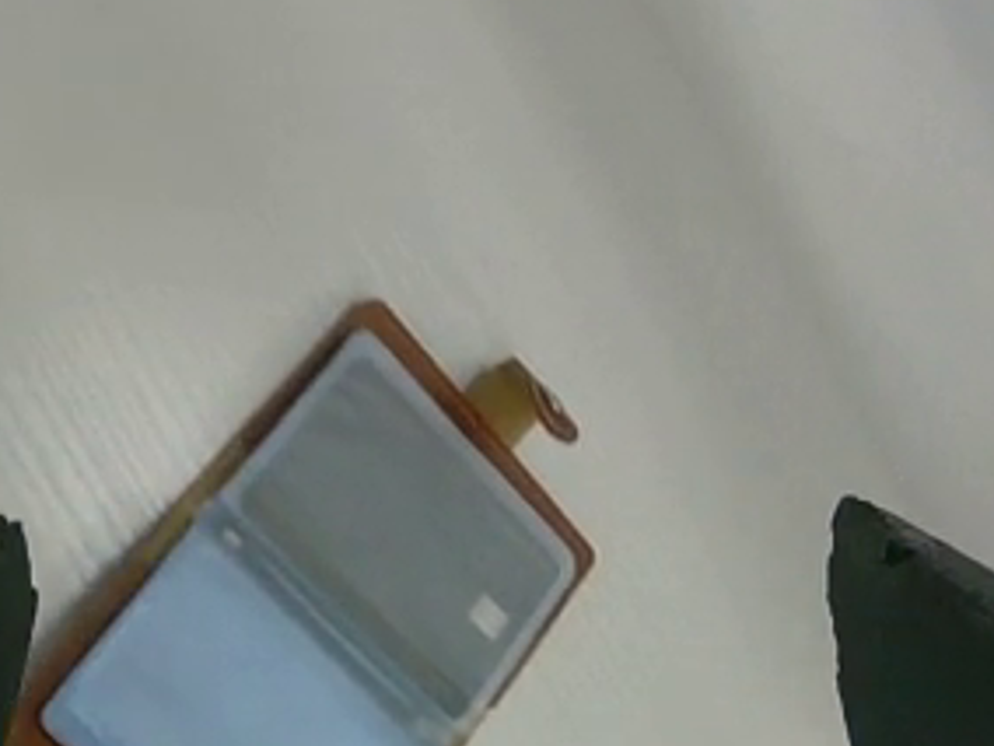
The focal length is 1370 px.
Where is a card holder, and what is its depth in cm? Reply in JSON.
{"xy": [243, 723], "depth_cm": 32.7}
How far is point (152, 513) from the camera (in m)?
0.334
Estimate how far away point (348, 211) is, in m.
0.379
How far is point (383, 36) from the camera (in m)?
0.395
